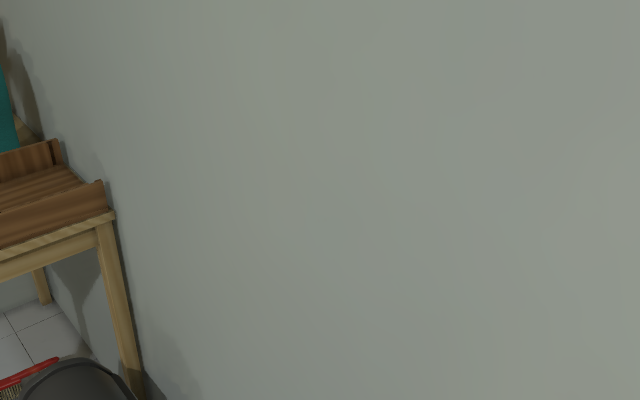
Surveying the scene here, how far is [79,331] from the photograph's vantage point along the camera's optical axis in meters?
2.118

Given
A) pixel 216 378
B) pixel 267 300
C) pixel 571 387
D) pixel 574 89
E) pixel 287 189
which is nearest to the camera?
pixel 574 89

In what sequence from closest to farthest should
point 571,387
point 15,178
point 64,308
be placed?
point 571,387 < point 15,178 < point 64,308

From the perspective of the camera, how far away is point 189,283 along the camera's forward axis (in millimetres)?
1122

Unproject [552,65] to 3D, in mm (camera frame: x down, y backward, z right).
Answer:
(-95, -424, 163)

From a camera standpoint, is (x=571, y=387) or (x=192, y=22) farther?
(x=192, y=22)

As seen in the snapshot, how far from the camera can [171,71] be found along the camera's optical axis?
0.886 metres

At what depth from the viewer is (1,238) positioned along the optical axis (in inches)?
46.33

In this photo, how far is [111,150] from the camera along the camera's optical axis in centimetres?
121.0

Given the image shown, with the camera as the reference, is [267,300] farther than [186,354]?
No

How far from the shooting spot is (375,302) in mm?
684

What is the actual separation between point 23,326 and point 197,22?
5.843 ft

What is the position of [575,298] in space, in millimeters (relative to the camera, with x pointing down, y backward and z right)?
(77, -475, 201)

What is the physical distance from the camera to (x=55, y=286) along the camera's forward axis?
85.97 inches

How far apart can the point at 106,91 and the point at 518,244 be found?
86.9cm

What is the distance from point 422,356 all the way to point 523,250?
0.207m

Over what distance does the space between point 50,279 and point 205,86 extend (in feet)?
5.520

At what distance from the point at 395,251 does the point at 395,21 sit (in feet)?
0.765

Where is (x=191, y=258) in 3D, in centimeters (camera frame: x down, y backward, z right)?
(10.4, -107.2, -22.8)

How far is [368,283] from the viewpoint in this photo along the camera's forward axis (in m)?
0.683

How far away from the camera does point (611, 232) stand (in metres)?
0.432

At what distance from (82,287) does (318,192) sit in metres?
1.380
